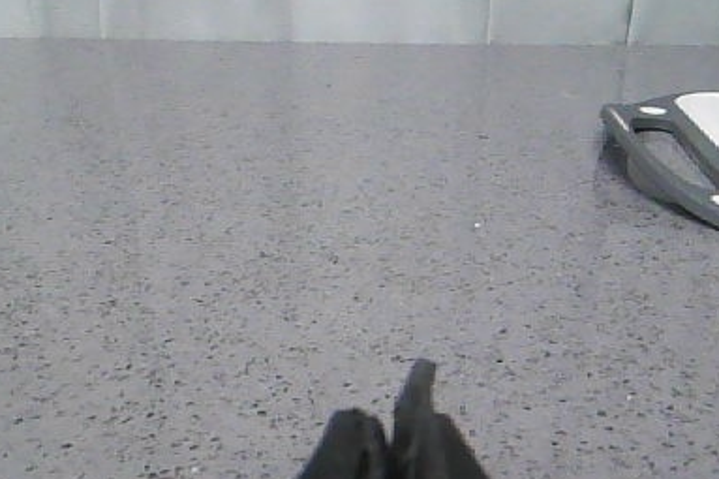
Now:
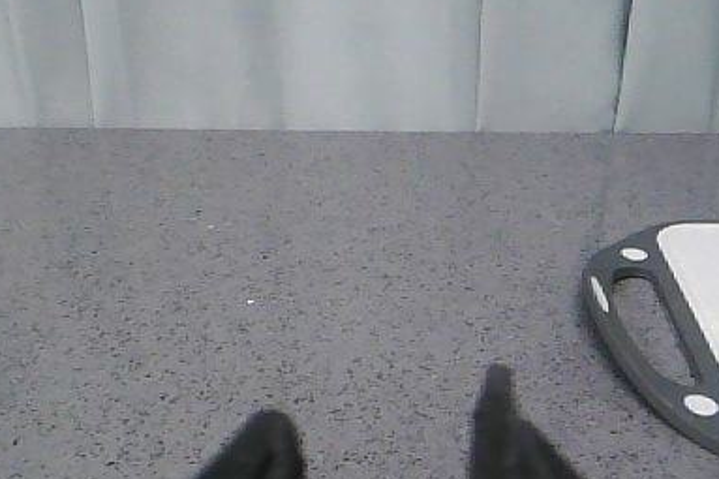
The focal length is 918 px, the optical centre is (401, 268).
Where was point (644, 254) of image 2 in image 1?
[664, 110]
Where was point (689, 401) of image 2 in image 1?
[717, 198]
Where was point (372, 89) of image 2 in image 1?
[382, 2]
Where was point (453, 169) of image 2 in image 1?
[464, 69]
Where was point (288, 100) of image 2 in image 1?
[296, 15]
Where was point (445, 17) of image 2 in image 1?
out of view
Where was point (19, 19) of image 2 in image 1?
out of view
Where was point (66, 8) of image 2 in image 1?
out of view
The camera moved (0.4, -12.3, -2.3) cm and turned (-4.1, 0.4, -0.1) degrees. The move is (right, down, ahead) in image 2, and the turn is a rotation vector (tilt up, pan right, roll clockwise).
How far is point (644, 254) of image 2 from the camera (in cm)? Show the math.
Same point in image 1: (664, 110)
Lens distortion: small
Corrected for the turn = (664, 110) rotated by (4.1, -0.4, 0.1) degrees = (661, 42)
Disparity in y = 42 - 254 = -212 px
Pixels from centre = 42 - 268 = -226 px
Depth = (focal length * move down - pixels from centre * move ahead) / disparity = (918 * (-12.3) - (-226) * (-2.3)) / (-212) = (-11291.4 - 519.8) / (-212) = -11811.2 / (-212) = 55.7 cm
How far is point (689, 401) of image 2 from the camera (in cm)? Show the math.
Same point in image 1: (717, 198)
Lens distortion: small
Corrected for the turn = (717, 198) rotated by (4.1, -0.4, 0.1) degrees = (713, 132)
Disparity in y = 132 - 401 = -269 px
Pixels from centre = 132 - 268 = -136 px
Depth = (focal length * move down - pixels from centre * move ahead) / disparity = (918 * (-12.3) - (-136) * (-2.3)) / (-269) = (-11291.4 - 312.8) / (-269) = -11604.2 / (-269) = 43.1 cm
